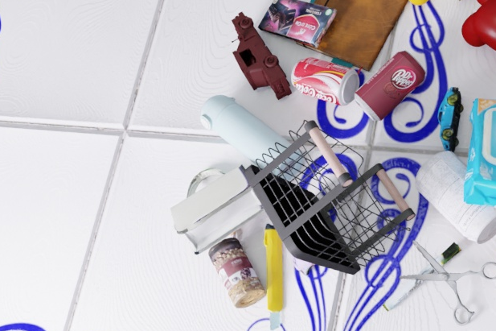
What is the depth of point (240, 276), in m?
1.17
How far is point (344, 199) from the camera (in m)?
1.02
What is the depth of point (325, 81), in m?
1.22
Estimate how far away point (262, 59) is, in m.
1.28
